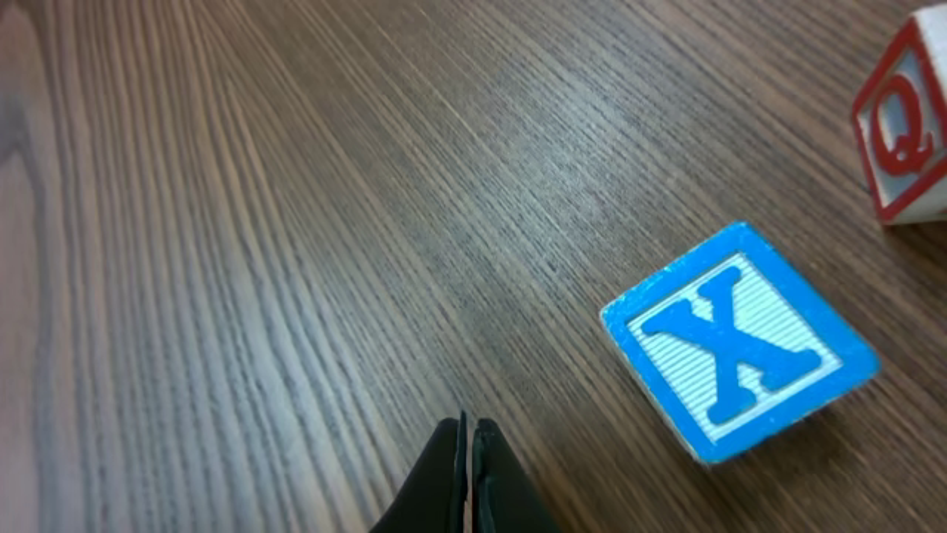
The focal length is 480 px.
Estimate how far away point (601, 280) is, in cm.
11.6
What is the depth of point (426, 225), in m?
0.138
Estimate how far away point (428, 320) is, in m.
0.129
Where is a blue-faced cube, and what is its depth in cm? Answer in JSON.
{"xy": [745, 354], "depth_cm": 7.5}
